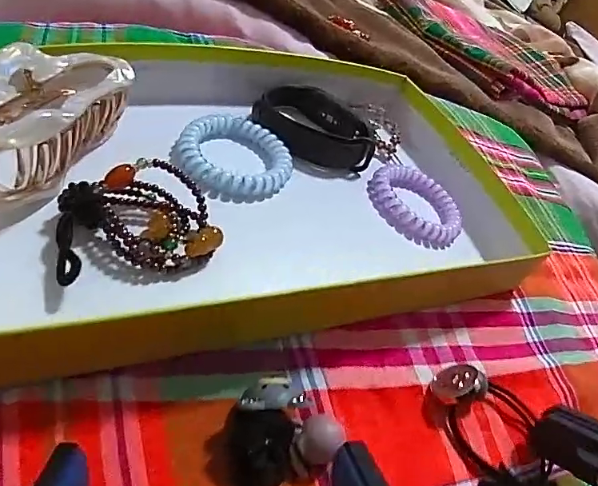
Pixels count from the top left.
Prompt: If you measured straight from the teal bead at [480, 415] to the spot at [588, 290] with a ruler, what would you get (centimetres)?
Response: 17.0

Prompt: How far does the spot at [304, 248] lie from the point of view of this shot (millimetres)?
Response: 203

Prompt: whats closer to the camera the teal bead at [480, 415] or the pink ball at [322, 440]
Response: pink ball

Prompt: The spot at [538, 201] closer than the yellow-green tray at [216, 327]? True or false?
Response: False

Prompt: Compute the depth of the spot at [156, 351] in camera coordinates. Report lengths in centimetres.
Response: 13.6

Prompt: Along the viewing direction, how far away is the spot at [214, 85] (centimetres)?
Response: 25.2

